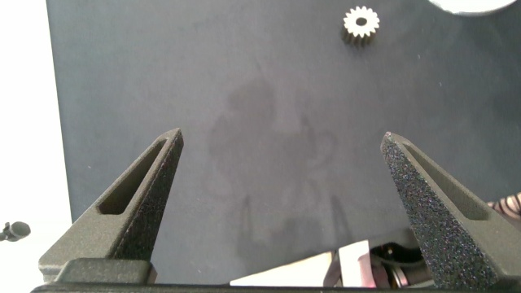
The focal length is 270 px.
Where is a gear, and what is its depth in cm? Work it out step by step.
Position in the image: (361, 20)
Edge pixels: (344, 26), (378, 26)
Span in the image = 378 - 344 = 34 px
Physical span ≈ 4.2 cm
Distance from the camera = focal length · physical span / span in the image = 270 · 4.2 / 34 = 33.4 cm
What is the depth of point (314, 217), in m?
0.31
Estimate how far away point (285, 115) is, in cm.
34.0
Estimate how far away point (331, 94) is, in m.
0.34
